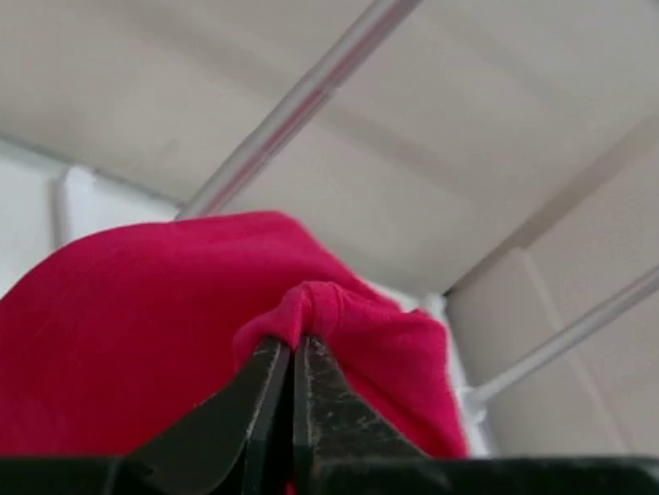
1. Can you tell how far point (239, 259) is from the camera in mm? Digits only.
176
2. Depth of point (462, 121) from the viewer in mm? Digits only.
789
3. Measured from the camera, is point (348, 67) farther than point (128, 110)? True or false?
False
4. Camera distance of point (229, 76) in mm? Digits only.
659
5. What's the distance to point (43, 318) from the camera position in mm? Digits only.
180
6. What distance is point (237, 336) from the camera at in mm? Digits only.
153
